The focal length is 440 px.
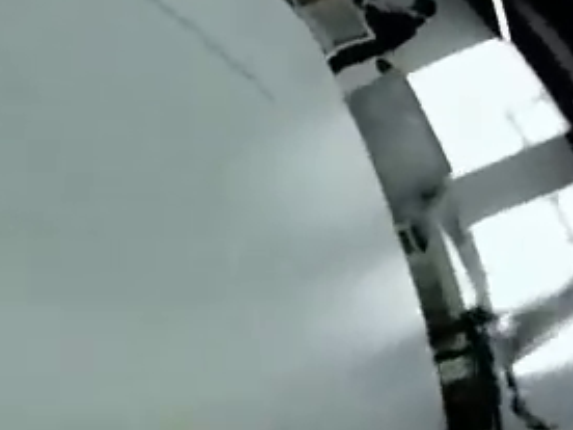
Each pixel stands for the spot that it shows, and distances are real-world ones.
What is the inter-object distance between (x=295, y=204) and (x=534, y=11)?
5.100 meters

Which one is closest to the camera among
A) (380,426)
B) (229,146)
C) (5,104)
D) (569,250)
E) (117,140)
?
(5,104)

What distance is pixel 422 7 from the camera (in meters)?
3.060

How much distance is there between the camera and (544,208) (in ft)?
14.222

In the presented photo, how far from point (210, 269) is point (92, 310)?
0.094 metres

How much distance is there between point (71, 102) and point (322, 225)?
303 millimetres

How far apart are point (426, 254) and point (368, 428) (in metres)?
1.942

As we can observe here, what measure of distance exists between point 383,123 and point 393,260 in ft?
2.799

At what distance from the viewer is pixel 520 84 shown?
475.6cm

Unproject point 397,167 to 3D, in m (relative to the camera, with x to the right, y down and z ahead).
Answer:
(0.388, -0.171, 1.502)

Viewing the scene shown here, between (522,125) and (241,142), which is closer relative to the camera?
(241,142)

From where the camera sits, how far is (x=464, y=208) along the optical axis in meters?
4.746

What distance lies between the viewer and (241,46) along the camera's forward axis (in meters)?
0.503

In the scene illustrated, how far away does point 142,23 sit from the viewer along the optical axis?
1.023 ft

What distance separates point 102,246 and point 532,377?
4.541m

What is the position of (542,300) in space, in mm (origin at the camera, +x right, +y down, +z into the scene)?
(521, 146, 765)

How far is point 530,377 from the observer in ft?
11.965

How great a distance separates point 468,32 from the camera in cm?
516.9

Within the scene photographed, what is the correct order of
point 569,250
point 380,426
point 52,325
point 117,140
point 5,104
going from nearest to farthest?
point 52,325
point 5,104
point 117,140
point 380,426
point 569,250

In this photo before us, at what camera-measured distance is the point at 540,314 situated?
810 millimetres

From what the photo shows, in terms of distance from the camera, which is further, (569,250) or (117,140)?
(569,250)

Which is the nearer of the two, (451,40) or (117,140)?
(117,140)

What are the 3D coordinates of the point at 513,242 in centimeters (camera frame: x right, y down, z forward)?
(252.7, 20.8, 440.9)
